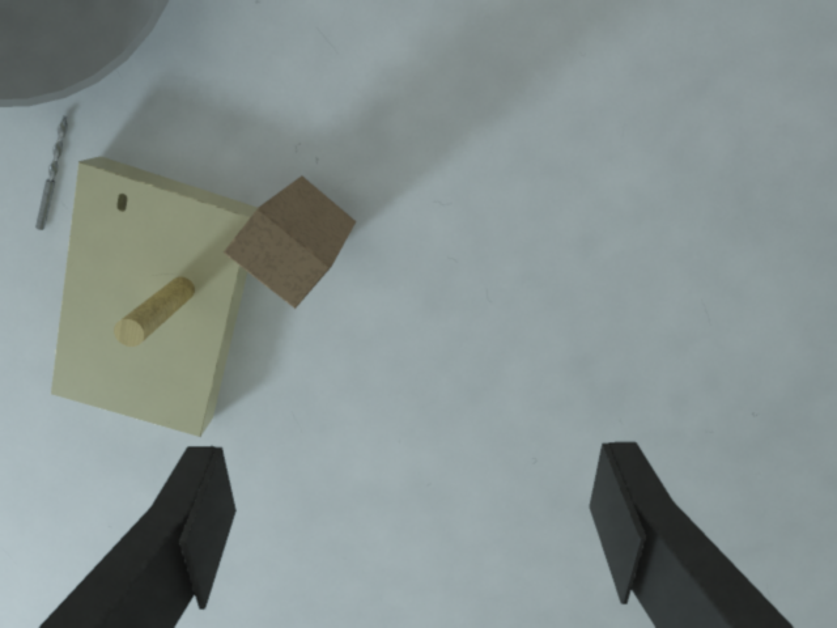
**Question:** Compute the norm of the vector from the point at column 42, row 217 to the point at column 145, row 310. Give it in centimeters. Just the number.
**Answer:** 10

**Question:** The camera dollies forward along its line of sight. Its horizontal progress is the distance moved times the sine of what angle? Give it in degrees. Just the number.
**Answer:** 21

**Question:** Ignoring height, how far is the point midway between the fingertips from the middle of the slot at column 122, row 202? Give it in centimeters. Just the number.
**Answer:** 14

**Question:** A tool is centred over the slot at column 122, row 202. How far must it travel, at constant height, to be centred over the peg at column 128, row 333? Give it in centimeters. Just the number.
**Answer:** 5

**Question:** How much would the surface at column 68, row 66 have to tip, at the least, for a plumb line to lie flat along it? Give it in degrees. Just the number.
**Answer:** 42

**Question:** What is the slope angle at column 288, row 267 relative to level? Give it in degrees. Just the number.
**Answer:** 0

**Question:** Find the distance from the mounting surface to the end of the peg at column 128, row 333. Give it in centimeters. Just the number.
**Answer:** 5

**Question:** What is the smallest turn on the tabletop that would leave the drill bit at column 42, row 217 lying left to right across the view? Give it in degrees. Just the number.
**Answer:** 66

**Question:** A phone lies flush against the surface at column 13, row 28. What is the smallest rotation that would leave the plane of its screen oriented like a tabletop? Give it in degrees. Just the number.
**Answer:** 31

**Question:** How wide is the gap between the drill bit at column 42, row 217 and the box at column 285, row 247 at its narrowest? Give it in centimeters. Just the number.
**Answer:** 10

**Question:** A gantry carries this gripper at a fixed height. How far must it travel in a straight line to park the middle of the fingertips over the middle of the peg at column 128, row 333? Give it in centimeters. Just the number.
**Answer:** 12

